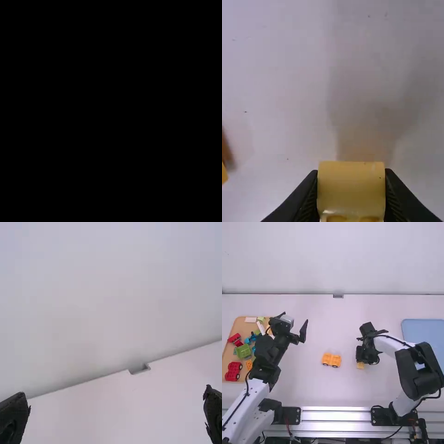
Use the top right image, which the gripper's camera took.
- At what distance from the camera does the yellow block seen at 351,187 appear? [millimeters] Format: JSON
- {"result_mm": 84}
